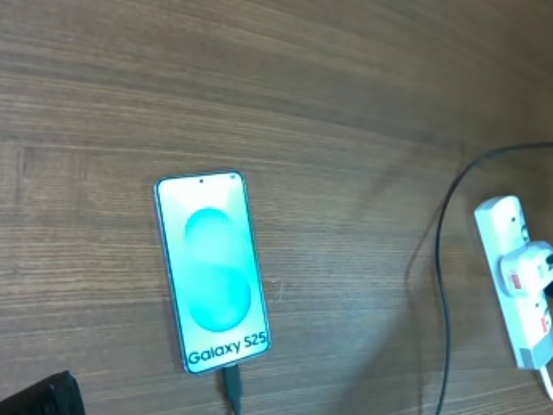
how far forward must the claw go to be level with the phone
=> About 270 millimeters along the axis.
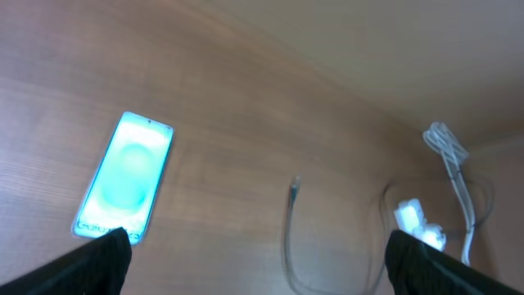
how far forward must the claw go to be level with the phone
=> About 180 millimeters along the axis.
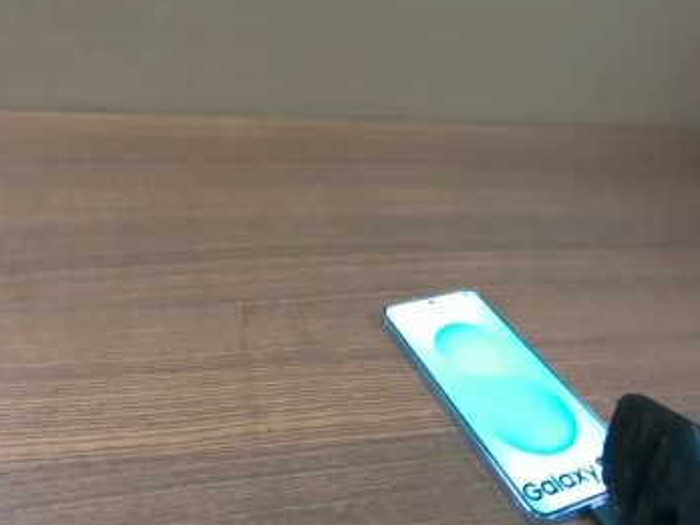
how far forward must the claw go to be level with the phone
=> About 162 millimeters along the axis.
